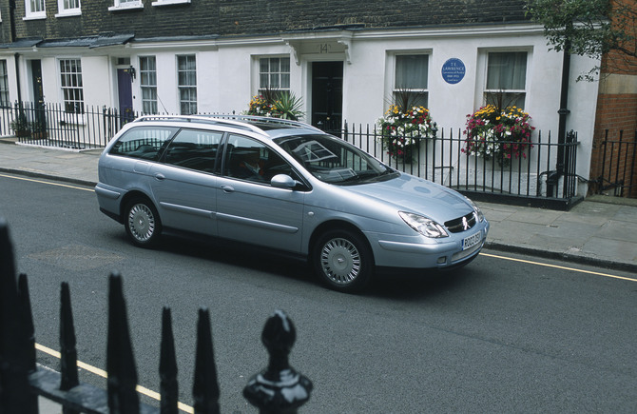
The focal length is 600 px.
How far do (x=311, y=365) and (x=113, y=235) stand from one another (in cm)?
527

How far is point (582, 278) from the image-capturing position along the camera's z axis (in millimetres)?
7410

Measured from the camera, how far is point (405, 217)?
20.7ft

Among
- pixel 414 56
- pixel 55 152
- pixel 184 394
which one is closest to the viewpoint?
pixel 184 394

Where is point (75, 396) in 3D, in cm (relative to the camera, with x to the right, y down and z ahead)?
(-74, 57, 181)

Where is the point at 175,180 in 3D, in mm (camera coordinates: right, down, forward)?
(-1849, -344, 7723)

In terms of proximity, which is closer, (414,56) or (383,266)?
(383,266)

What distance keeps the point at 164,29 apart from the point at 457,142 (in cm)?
1002

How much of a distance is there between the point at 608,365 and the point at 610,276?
305cm

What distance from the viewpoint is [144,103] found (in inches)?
751

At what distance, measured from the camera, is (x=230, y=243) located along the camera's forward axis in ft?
24.4

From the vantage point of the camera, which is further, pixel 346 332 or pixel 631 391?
pixel 346 332

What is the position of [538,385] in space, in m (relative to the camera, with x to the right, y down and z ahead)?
(1.64, 1.33, 4.46)

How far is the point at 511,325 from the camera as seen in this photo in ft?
18.7

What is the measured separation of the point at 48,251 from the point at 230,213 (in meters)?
2.62

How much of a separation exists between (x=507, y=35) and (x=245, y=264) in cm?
772

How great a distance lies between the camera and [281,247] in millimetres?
7020

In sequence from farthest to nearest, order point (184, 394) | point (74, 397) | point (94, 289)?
1. point (94, 289)
2. point (184, 394)
3. point (74, 397)

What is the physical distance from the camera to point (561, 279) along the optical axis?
7332 millimetres

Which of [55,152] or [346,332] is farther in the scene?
[55,152]

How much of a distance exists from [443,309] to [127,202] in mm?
4654

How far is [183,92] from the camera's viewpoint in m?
18.1

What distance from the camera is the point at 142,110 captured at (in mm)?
19172
